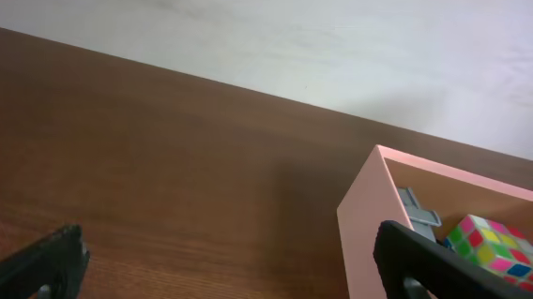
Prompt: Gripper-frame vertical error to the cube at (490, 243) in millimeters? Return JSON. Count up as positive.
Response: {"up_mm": -150}

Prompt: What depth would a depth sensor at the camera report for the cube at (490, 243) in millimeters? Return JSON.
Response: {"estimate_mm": 286}

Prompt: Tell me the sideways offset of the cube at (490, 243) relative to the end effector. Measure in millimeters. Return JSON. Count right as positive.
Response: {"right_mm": 243}

